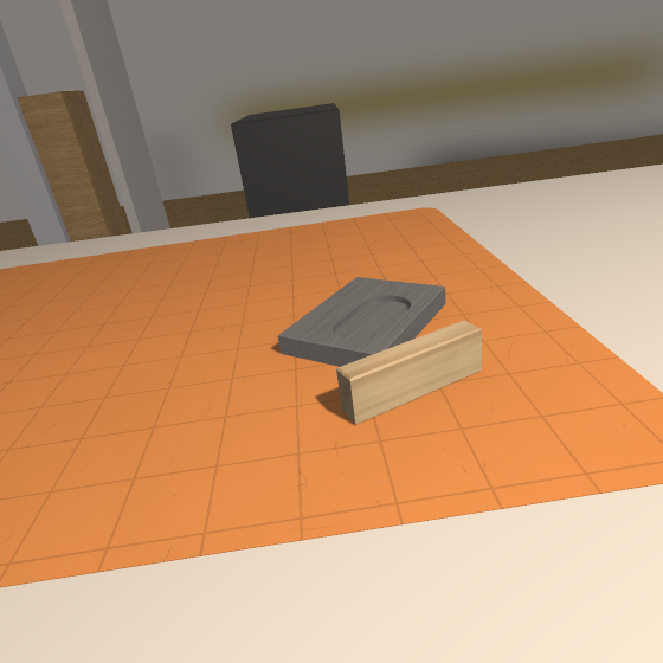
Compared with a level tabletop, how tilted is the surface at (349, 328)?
1 degree

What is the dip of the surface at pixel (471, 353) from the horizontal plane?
90 degrees

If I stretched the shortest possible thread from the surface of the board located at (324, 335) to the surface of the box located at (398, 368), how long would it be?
0.013 m

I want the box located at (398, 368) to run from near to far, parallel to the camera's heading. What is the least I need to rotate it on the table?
66 degrees

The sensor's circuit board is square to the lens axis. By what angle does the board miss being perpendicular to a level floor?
27 degrees

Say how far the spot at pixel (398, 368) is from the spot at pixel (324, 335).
0.055 m

